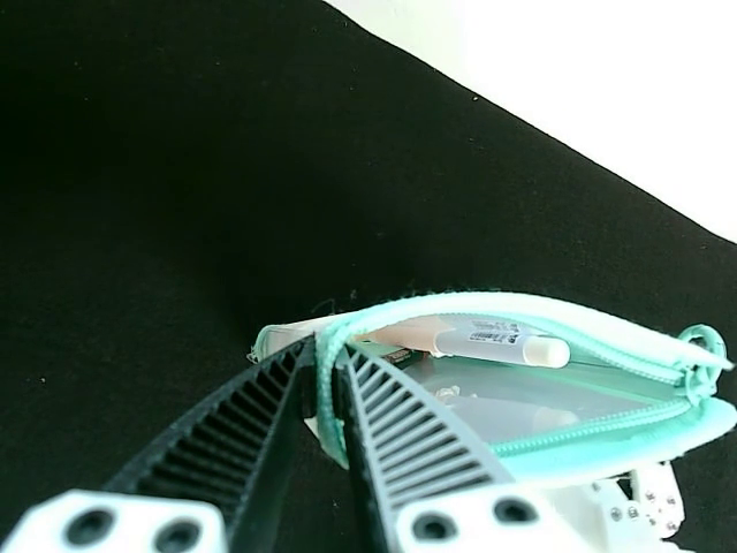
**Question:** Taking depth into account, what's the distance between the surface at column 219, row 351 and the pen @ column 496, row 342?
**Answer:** 5.4 in.

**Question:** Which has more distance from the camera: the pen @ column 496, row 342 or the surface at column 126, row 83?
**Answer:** The surface at column 126, row 83.

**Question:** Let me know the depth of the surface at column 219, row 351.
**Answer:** 9.6 in.

